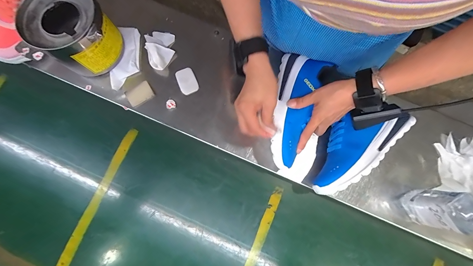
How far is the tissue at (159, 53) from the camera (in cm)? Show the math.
Endpoints: (159, 31), (159, 70)
Real span ≈ 8.8 cm
Span in the image = 70 - 31 = 39 px
Focal length ≈ 210 px
Distance = focal length * real span / span in the image = 210 * 8.8 / 39 = 47.4 cm
